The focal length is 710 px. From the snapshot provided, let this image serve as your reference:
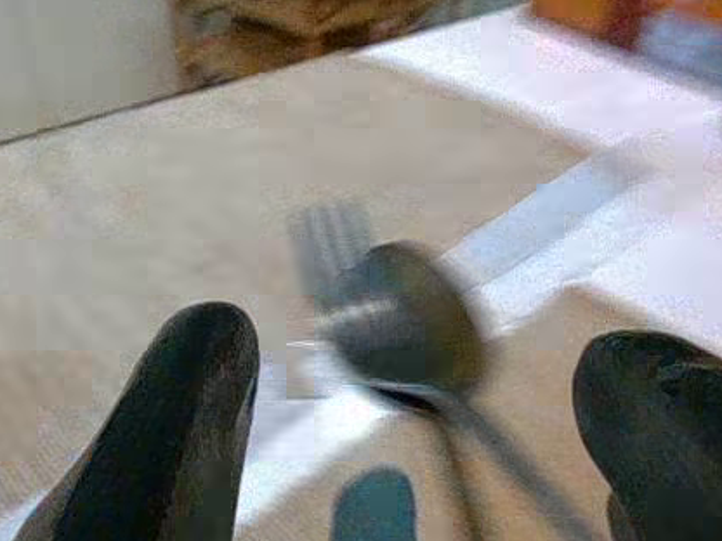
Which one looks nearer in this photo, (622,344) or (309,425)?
(622,344)

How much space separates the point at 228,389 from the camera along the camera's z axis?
0.09 meters

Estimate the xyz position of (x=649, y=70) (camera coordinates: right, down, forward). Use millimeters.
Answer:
(157, -108, 383)

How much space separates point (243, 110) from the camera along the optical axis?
30.7 cm

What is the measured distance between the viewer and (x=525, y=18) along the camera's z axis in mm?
443

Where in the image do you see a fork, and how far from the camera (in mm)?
(321,245), 226 mm

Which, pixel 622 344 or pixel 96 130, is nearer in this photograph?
pixel 622 344

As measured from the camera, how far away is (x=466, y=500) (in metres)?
0.15

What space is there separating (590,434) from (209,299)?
12.6 centimetres

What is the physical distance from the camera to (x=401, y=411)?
0.550 feet

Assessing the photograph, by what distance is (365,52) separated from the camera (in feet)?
1.24

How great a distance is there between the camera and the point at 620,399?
0.09m

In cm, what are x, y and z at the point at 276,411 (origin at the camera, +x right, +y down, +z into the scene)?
(-2.0, 3.4, 16.6)

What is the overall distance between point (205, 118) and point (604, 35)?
235mm

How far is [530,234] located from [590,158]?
72mm

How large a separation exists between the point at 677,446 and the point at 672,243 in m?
0.18

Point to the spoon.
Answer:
(406,323)

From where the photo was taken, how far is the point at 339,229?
23.4cm

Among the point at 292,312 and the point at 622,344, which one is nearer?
the point at 622,344
